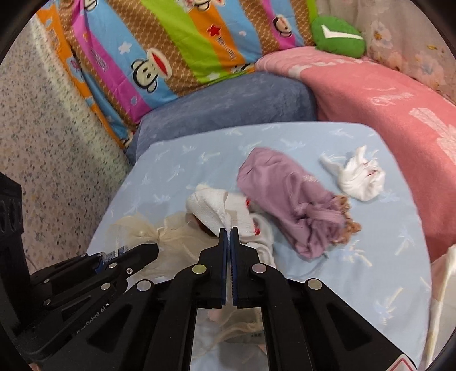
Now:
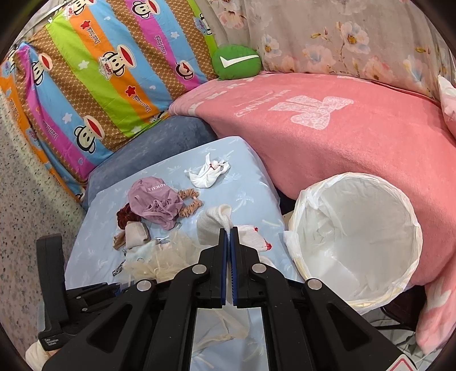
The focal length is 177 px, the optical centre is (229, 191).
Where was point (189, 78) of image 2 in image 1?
[285, 36]
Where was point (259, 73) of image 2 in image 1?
[361, 57]
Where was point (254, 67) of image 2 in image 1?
[359, 49]
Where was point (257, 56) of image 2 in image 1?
[362, 38]
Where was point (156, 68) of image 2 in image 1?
[249, 14]
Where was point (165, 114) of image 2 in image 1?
[251, 68]
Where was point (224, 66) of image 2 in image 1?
[326, 36]
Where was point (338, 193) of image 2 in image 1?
out of view
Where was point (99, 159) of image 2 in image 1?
[158, 102]
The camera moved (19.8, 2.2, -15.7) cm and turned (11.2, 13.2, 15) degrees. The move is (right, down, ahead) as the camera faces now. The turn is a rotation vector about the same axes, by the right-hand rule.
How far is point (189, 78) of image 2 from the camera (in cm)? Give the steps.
In image 1: (285, 36)
Lens distortion: too large to triangulate
Depth ~ 100.8 cm
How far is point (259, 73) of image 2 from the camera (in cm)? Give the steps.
In image 1: (361, 57)
Lens distortion: too large to triangulate
Depth ~ 106.8 cm
